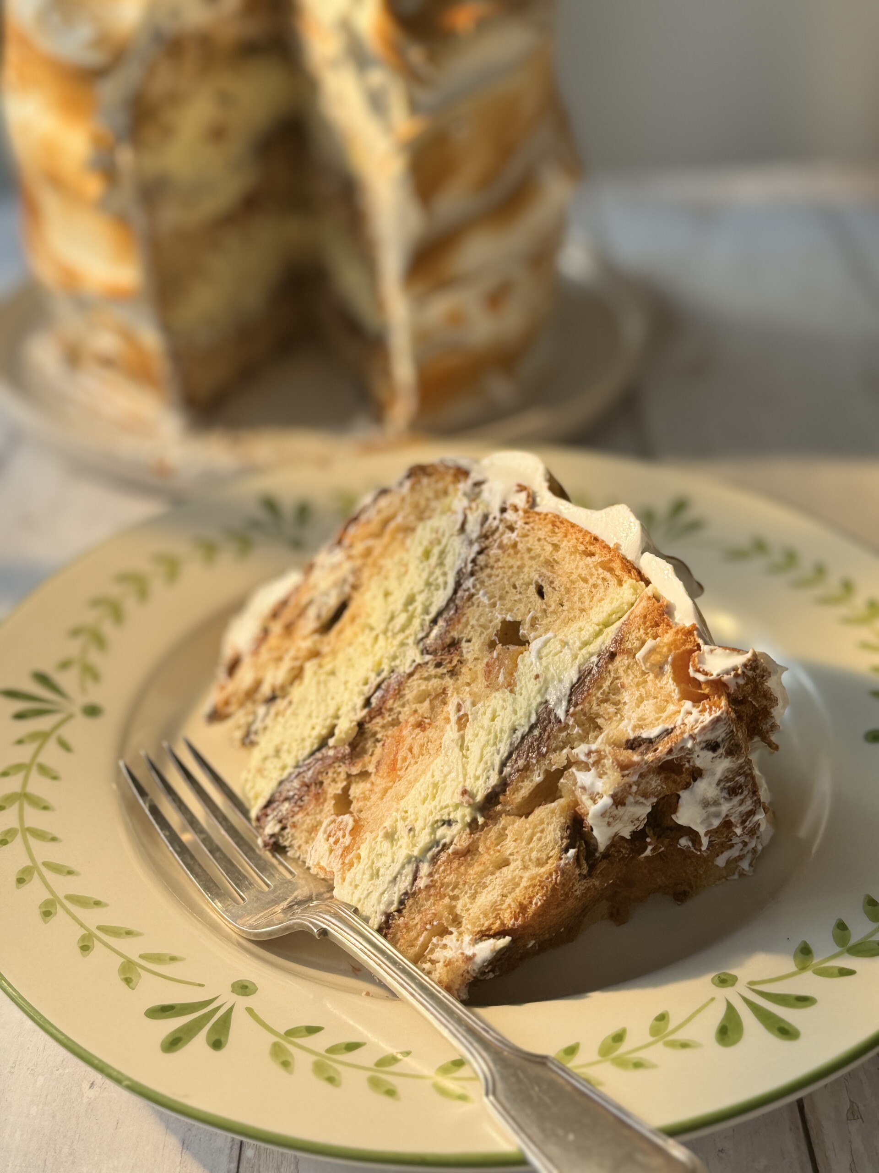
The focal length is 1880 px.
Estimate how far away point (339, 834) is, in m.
0.376
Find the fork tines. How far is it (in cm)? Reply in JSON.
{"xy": [208, 830], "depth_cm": 38.7}
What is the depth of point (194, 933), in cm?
35.3
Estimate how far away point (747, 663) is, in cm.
34.3
